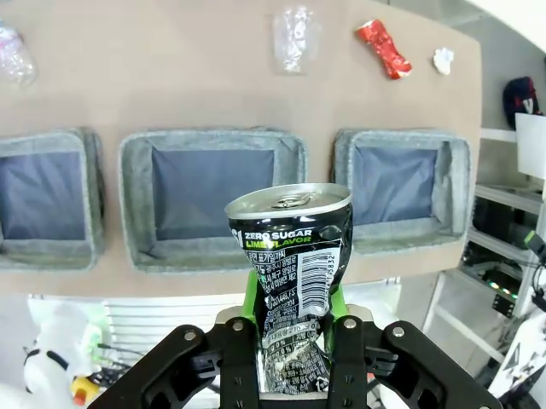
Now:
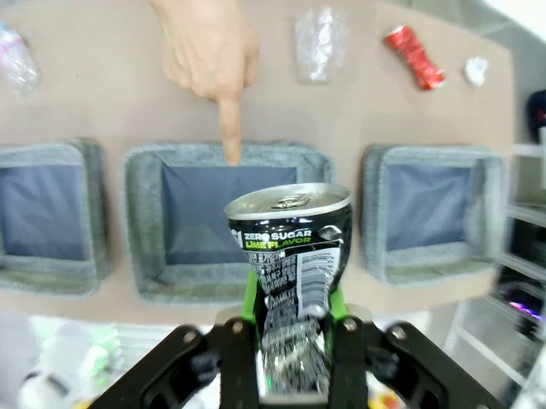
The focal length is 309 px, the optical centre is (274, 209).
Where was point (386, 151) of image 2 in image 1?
[355, 134]
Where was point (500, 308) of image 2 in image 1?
[477, 286]
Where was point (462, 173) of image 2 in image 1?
[430, 154]
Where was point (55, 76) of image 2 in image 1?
[52, 70]
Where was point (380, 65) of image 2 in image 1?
[351, 56]
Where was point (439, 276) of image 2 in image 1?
[407, 248]
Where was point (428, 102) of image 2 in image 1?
[396, 90]
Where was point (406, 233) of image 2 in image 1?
[375, 209]
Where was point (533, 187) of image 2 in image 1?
[510, 171]
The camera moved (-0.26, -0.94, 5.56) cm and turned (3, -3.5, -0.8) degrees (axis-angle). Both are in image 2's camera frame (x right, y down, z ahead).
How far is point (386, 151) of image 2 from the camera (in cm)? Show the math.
In image 1: (355, 134)
Lens distortion: too large to triangulate
Estimated depth ≈ 42.9 cm
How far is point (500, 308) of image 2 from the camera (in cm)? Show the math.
In image 1: (477, 286)
Lens distortion: too large to triangulate
Estimated depth ≈ 138.9 cm
